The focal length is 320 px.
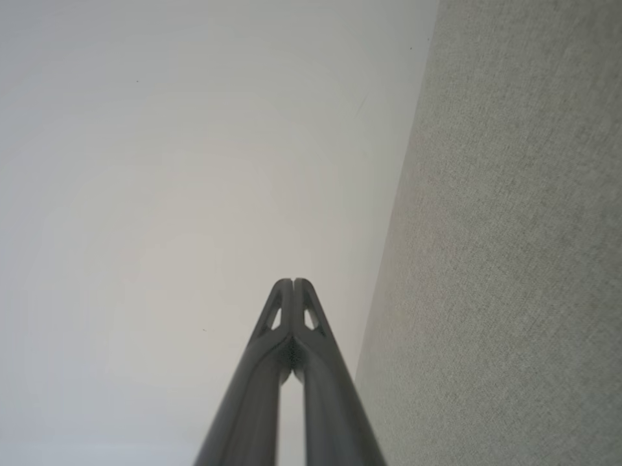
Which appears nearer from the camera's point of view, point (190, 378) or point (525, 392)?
point (525, 392)

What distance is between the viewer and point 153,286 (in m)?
0.679

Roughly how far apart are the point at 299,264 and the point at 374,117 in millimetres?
328

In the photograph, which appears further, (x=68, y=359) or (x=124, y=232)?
(x=68, y=359)

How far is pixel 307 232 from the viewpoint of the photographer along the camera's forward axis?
65.4cm

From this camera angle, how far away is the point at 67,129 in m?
0.506

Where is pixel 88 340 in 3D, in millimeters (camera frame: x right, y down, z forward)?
(-553, 270, 755)

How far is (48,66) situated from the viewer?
1.500 feet

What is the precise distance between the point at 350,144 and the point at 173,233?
1.254ft

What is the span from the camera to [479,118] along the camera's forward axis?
21.0cm

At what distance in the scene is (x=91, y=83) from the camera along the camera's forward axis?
1.562 ft

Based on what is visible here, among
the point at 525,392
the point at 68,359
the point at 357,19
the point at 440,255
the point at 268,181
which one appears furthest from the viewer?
the point at 68,359

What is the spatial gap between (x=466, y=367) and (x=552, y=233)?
11.1cm

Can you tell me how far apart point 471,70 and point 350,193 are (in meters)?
0.397

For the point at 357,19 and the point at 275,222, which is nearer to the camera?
the point at 357,19

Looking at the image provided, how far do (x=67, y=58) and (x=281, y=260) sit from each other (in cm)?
50.5

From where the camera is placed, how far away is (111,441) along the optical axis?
3.222ft

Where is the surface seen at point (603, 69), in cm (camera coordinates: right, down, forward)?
(11.6, -6.5, 12.8)

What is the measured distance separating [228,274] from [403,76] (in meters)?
0.498

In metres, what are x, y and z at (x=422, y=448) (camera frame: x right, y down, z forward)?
(0.097, 0.188, 0.280)

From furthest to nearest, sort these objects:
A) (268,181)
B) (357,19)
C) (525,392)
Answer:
(268,181), (357,19), (525,392)

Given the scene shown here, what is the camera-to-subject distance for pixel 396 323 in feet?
1.140

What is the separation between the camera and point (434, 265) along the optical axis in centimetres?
26.5
